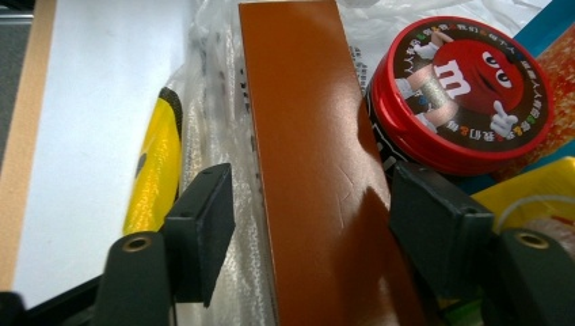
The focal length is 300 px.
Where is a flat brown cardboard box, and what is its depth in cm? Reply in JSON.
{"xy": [312, 170], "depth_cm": 11.1}
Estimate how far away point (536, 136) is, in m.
0.101
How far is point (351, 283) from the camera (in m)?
0.098
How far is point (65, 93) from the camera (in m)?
0.172
